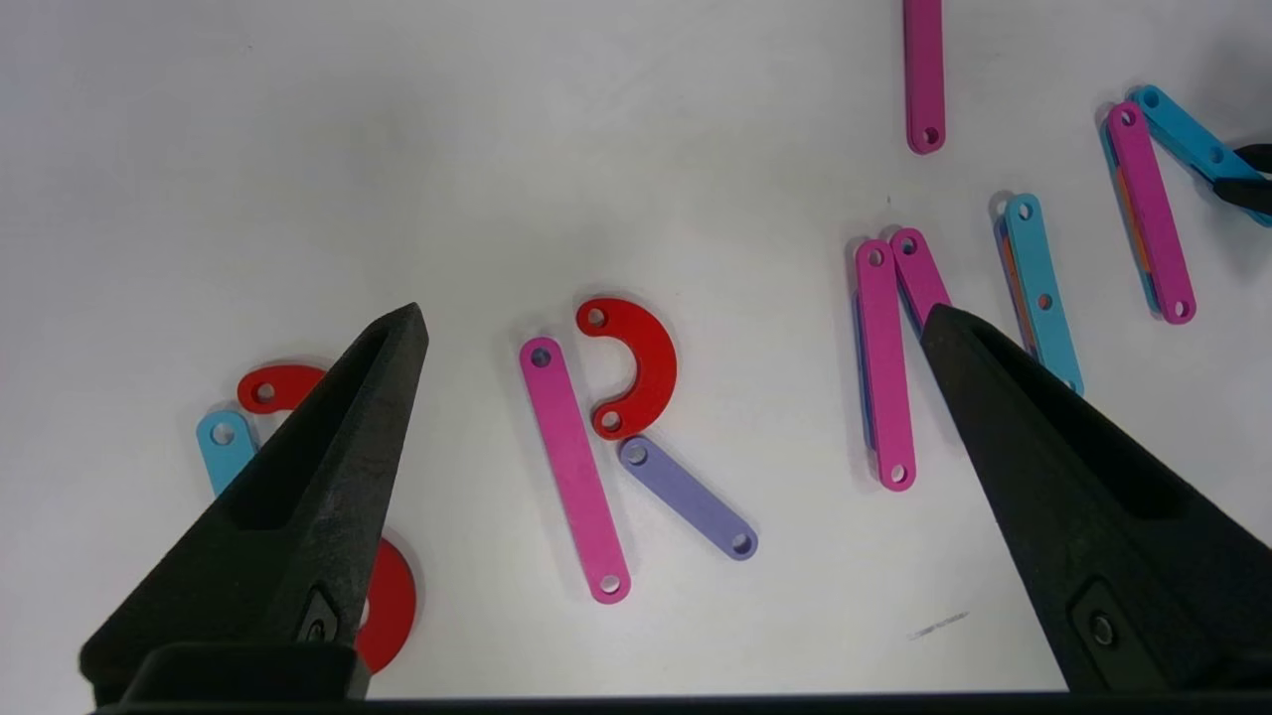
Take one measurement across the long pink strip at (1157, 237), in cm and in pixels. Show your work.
Real span ≈ 13.0 cm
Edge pixels: (1120, 104), (1182, 323)
Apparent span = √((1182 - 1120)² + (323 - 104)²) = 228 px
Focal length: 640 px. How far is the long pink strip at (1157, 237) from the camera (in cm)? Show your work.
Depth = focal length · real span / apparent span = 640 · 13.0 / 228 = 36.5 cm
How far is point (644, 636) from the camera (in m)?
0.319
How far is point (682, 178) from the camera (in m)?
0.319
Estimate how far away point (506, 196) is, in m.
0.304
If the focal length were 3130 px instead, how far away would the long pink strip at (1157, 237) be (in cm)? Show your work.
Depth = focal length · real span / apparent span = 3130 · 13.0 / 228 = 178.5 cm
